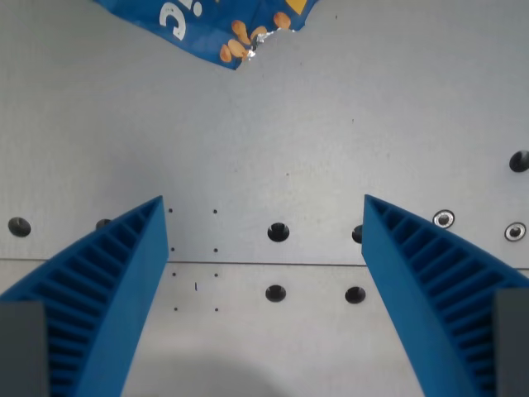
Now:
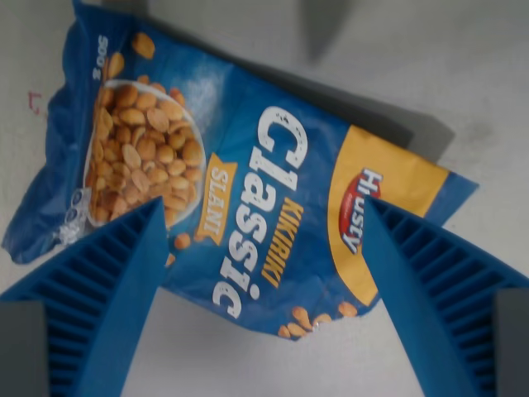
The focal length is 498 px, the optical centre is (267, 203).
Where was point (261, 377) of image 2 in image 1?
[210, 127]
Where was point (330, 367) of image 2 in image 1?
[274, 117]
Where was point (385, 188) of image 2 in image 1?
out of view
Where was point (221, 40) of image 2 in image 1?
out of view
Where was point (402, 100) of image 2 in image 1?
out of view
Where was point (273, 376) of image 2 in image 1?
[221, 127]
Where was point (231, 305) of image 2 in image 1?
[177, 25]
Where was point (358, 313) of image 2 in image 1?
[291, 26]
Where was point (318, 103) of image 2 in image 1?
out of view
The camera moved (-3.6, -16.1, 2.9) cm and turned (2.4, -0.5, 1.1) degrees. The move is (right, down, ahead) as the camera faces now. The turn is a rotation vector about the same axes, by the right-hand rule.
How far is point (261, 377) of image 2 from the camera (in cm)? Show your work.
Same point in image 1: (210, 127)
Lens distortion: small
Corrected for the turn = (210, 127) rotated by (-2.4, 0.5, -1.1) degrees = (213, 149)
Parallax in y = 149 - 377 = -228 px
Pixels from centre = 149 - 203 = -54 px
Depth = (focal length * move down - pixels from centre * move ahead) / parallax = (498 * (-16.1) - (-54) * 2.9) / (-228) = (-8017.8 - (-156.6)) / (-228) = -7861.2 / (-228) = 34.5 cm
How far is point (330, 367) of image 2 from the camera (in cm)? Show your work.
Same point in image 1: (274, 117)
Lens distortion: small
Corrected for the turn = (274, 117) rotated by (-2.4, 0.5, -1.1) degrees = (277, 138)
Parallax in y = 138 - 367 = -229 px
Pixels from centre = 138 - 203 = -65 px
Depth = (focal length * move down - pixels from centre * move ahead) / parallax = (498 * (-16.1) - (-65) * 2.9) / (-229) = (-8017.8 - (-188.5)) / (-229) = -7829.3 / (-229) = 34.2 cm
